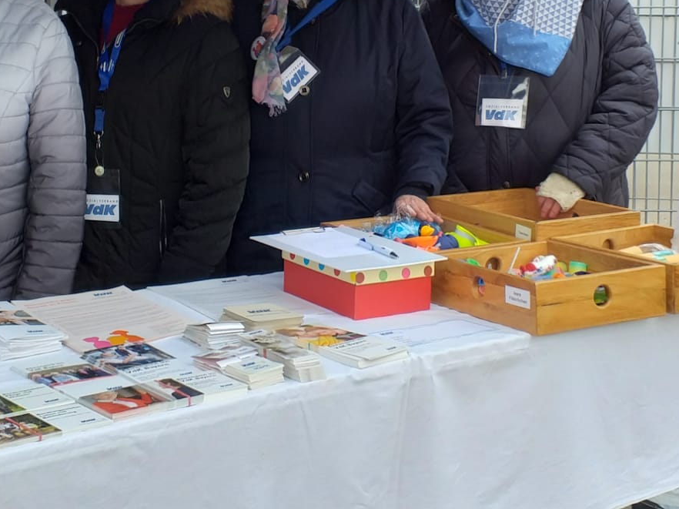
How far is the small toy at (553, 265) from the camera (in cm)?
235.0
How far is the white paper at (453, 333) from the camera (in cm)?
215.6
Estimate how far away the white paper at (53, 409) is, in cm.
168.5
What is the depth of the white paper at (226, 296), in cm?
244.5
